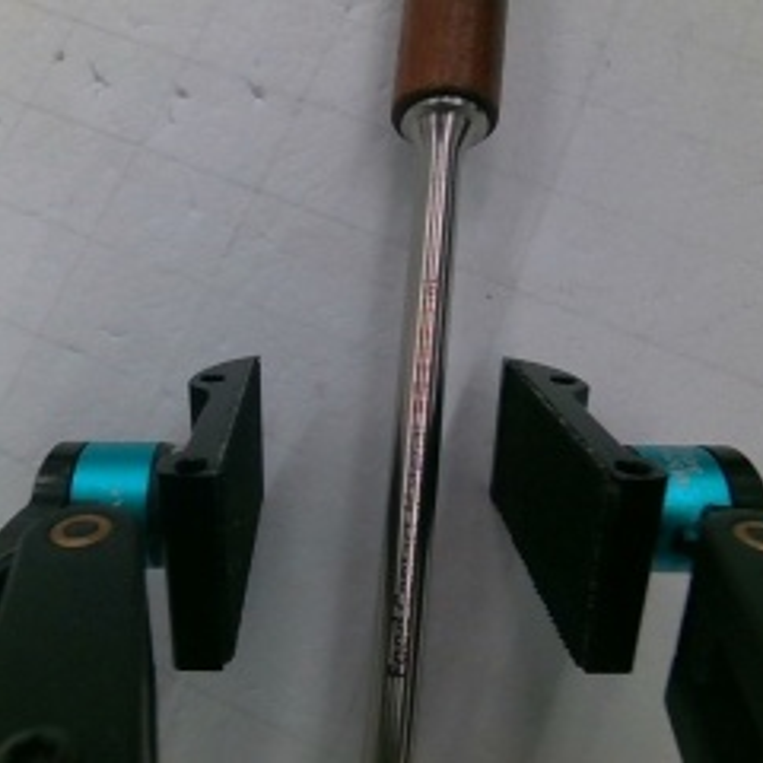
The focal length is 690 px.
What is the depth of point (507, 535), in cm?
10.9
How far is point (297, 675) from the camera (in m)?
0.105
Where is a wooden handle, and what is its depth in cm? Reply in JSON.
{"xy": [453, 33], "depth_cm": 10.7}
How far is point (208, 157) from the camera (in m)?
0.126
